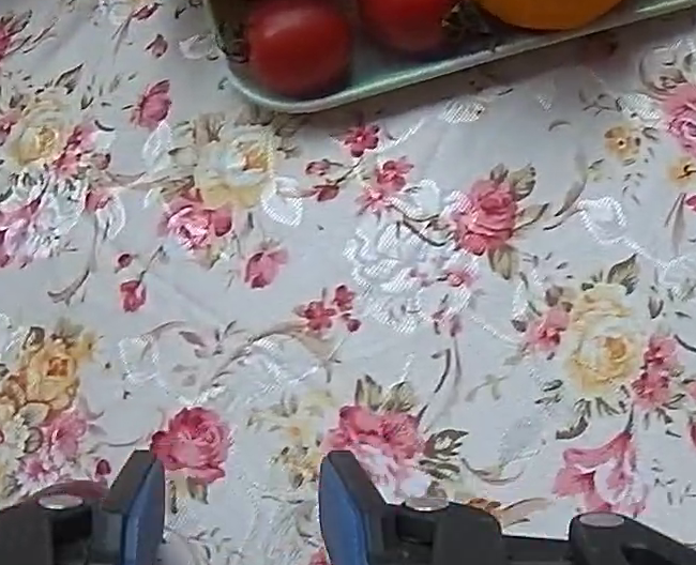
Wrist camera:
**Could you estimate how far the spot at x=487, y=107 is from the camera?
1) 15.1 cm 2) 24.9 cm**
2

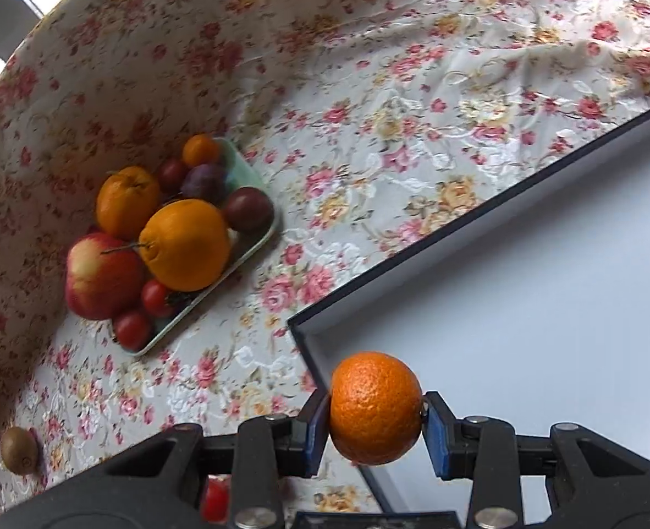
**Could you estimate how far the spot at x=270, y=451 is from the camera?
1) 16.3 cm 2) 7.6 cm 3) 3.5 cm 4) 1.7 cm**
2

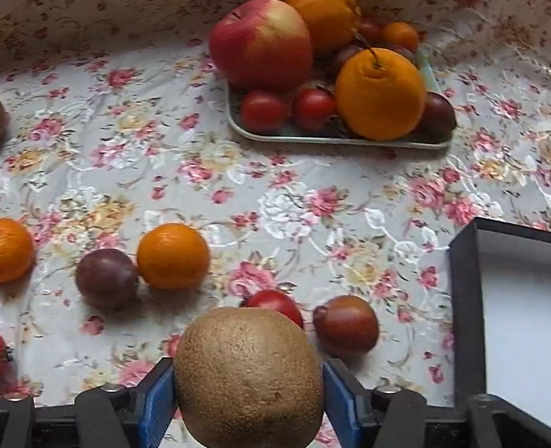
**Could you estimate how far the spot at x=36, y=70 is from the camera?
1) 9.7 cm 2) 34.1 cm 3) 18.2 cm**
2

